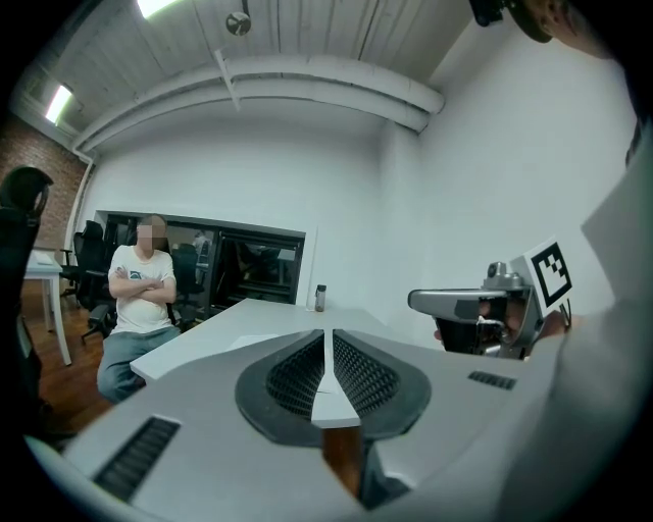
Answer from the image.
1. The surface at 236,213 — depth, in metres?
About 1.18m.
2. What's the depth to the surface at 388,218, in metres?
About 1.12m.
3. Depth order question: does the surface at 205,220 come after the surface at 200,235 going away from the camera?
No.
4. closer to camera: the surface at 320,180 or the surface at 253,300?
The surface at 253,300.
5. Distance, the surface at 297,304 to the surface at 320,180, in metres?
About 1.10m.
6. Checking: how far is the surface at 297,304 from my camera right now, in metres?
About 1.21m.
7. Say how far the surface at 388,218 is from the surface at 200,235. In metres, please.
About 1.88m.
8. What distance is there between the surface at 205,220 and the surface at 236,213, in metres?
About 0.36m.
